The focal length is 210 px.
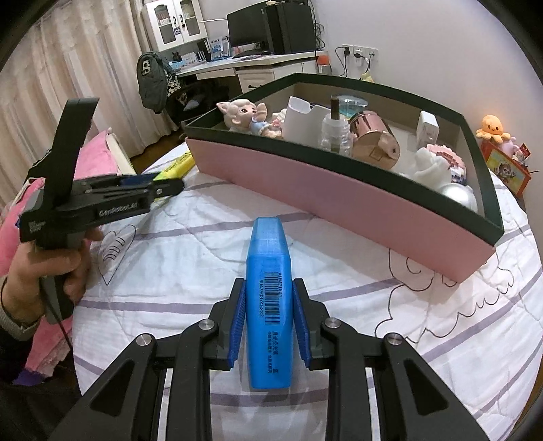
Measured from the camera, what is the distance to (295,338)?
107 mm

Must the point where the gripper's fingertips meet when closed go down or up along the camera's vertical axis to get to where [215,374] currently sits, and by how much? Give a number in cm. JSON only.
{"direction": "down", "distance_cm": 4.7}

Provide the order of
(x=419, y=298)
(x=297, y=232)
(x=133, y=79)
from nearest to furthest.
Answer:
(x=419, y=298)
(x=297, y=232)
(x=133, y=79)

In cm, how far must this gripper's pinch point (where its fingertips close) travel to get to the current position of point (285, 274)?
2.4

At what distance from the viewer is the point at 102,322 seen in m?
0.13

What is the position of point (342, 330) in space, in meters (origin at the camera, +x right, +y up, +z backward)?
(0.028, -0.037, -0.070)

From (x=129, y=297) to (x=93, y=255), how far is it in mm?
95

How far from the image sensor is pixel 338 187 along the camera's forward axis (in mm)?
125

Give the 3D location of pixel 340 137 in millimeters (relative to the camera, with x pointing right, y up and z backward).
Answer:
(58, 76, -147)

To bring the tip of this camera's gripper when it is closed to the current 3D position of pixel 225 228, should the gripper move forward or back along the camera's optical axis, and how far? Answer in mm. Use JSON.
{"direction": "forward", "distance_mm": 38}

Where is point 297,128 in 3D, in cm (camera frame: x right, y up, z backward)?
(2.9, 9.9, -18.1)

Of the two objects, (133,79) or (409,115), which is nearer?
(409,115)

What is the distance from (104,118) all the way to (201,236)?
253.3 centimetres

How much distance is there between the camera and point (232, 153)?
16.6cm

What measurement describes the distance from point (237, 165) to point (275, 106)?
17.8 cm

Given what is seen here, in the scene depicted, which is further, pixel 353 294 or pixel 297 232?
pixel 297 232

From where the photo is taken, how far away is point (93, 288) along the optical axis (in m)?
0.15

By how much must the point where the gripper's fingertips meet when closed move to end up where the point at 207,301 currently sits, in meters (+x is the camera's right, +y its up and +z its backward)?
(-0.041, -0.009, -0.002)

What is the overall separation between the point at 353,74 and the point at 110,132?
196.7cm

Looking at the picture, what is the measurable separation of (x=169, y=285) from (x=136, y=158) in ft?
8.44

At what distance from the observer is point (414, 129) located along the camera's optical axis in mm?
223

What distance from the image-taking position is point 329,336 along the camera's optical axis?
0.07 metres

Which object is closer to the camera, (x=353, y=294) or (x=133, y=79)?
(x=353, y=294)

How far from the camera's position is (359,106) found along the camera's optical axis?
0.22 meters

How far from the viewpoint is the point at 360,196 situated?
119 mm

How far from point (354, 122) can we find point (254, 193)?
12.1 centimetres

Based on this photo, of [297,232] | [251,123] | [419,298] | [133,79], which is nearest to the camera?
[419,298]
